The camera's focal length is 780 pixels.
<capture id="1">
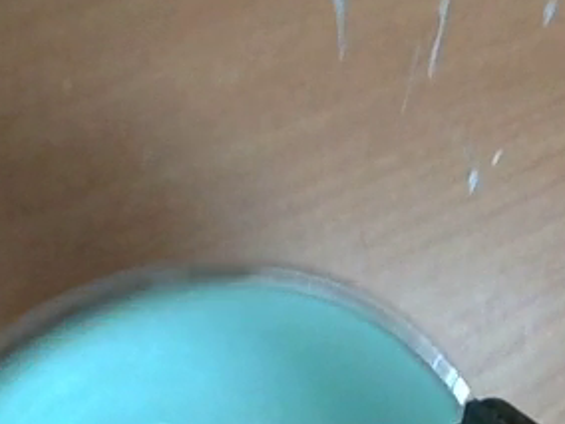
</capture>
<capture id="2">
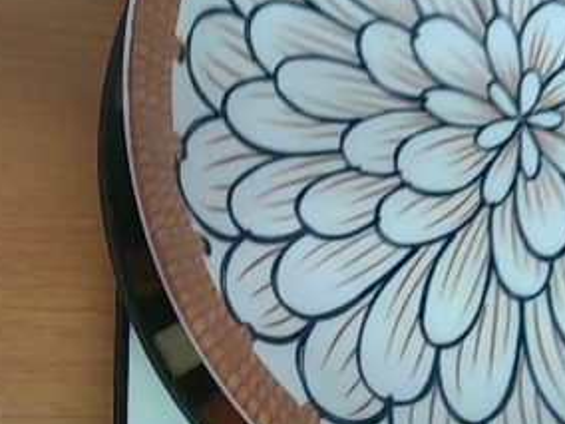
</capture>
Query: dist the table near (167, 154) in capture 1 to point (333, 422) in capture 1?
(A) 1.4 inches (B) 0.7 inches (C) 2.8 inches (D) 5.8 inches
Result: C
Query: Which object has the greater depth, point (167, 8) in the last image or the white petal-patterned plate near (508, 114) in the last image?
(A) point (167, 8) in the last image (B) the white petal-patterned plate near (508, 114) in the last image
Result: B
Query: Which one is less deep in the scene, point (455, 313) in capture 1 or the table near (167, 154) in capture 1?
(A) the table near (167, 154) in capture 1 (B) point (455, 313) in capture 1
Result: A
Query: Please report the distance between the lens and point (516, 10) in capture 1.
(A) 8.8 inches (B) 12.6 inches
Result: A
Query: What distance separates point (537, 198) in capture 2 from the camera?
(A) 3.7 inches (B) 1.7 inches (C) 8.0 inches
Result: C
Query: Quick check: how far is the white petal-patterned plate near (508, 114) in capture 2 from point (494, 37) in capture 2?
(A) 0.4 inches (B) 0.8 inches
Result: B
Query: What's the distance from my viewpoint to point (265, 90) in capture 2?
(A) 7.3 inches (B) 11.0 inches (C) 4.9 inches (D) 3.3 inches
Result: A
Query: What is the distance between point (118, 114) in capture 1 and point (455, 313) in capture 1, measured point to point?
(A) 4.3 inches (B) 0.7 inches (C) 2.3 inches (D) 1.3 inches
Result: A
